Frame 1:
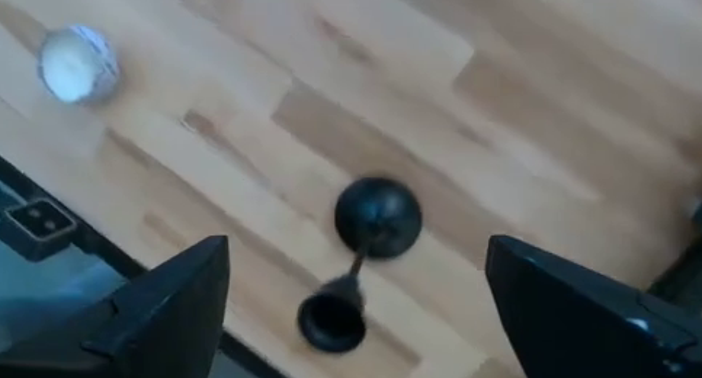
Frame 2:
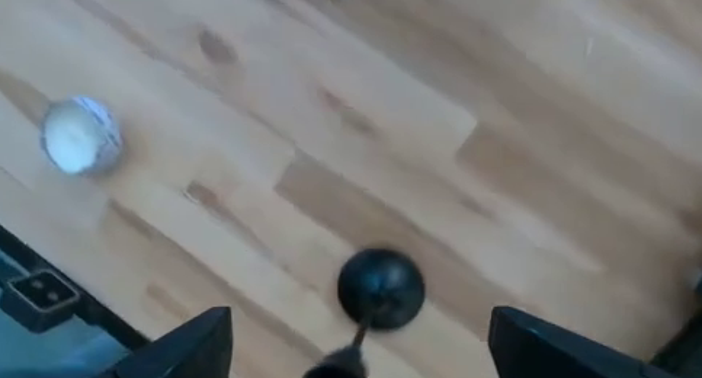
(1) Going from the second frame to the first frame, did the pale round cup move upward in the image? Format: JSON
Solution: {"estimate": "yes"}
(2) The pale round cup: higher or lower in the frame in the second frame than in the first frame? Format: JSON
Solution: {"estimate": "lower"}
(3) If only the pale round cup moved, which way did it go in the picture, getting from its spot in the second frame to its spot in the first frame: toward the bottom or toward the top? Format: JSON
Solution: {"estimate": "toward the top"}
